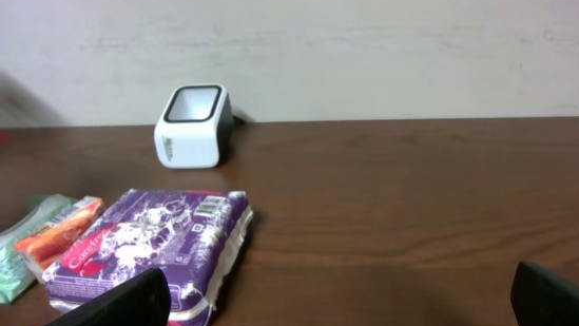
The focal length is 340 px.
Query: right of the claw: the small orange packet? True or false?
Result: False
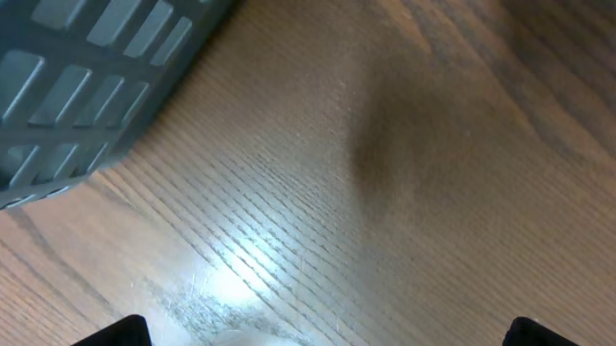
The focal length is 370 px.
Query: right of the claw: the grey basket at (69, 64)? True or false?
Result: False
